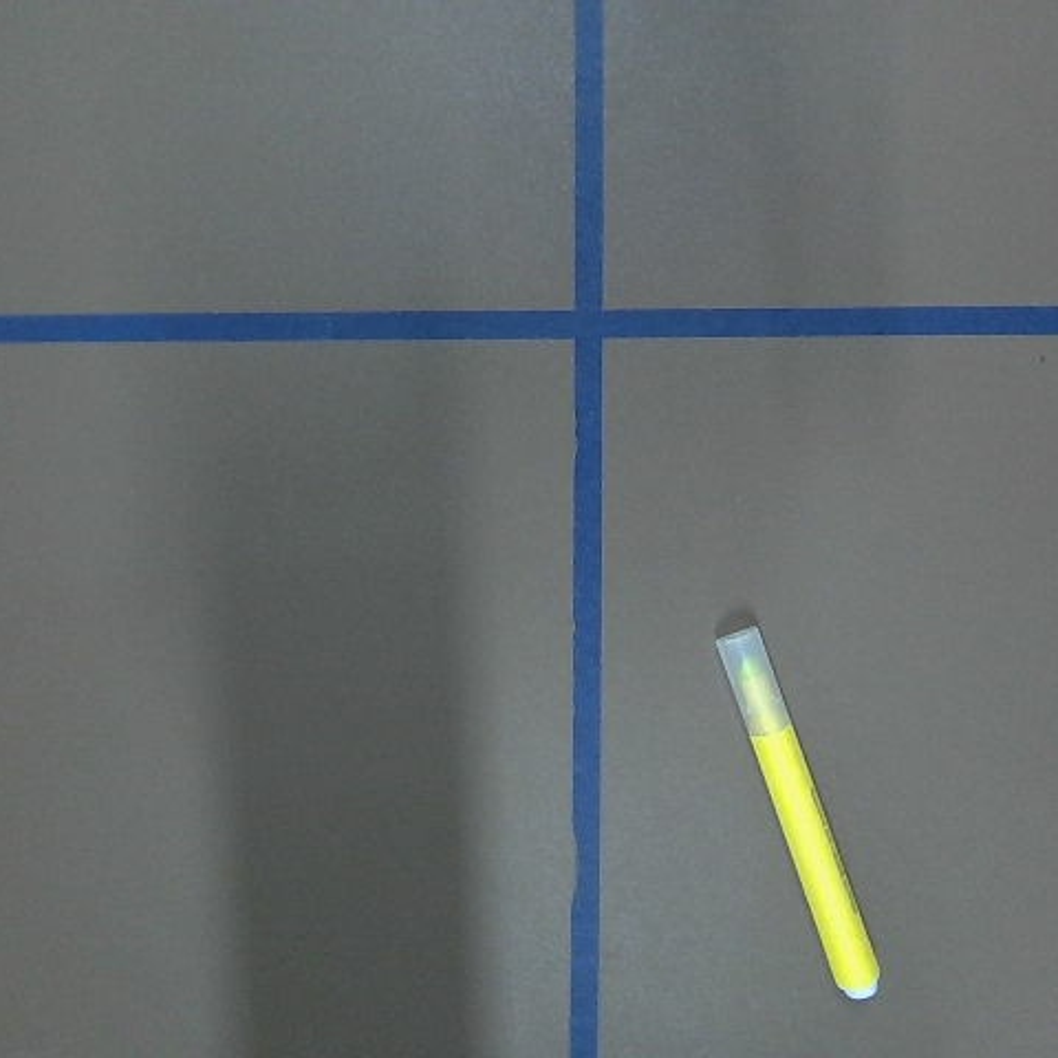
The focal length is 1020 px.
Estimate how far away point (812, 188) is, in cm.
35.9
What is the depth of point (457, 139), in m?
0.36
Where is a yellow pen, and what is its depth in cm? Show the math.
Pixel: (836, 913)
Edge pixels: (737, 633), (865, 997)
Apparent size = √((865 - 737)² + (997 - 633)²) = 386 px
Actual size ≈ 13.7 cm
Depth = focal length × actual size / apparent size = 1020 × 13.7 / 386 = 36.2 cm
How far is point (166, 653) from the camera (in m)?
0.37
